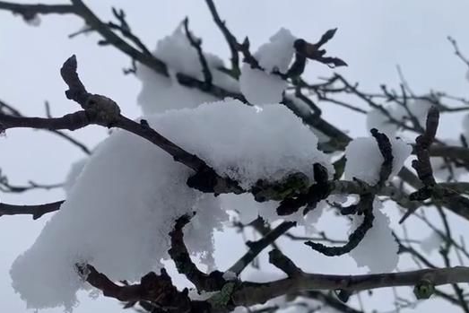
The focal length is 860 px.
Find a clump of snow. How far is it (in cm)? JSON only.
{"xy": [156, 194], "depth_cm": 43.8}
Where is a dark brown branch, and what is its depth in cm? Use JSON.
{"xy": [372, 282], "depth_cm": 42.9}
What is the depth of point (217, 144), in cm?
44.2
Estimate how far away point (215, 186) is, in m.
0.43
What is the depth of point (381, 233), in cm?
49.8
